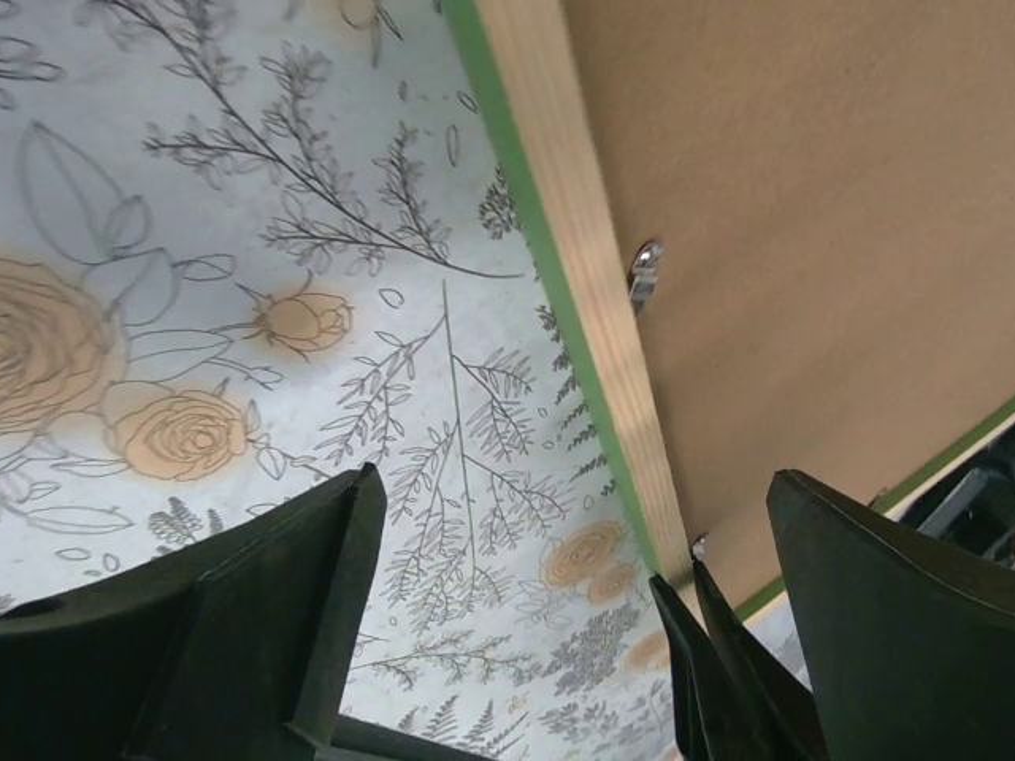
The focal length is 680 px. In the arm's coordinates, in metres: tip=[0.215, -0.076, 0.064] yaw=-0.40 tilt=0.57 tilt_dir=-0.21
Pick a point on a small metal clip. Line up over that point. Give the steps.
Small metal clip: at (649, 254)
Spot straight below the gripper: (465, 334)
Offset right in the image ≈ 0.052 m
Offset up in the image ≈ 0.013 m
Image right, in the arm's axes = (cos(yaw), sin(yaw)) = (cos(-0.40), sin(-0.40)) = (0.921, -0.389)
Image up, in the arm's axes = (-sin(yaw), cos(yaw)) = (0.389, 0.921)
Move = offset right * image right + offset up * image up = 0.052 * (0.921, -0.389) + 0.013 * (0.389, 0.921) = (0.053, -0.008) m
Goal = tip + move = (0.215, -0.076) + (0.053, -0.008) = (0.268, -0.084) m
Distance to move = sqrt(0.053^2 + (-0.008)^2) = 0.054 m
Lined up before moving (within 0.02 m)? 0.054 >= 0.02, so no
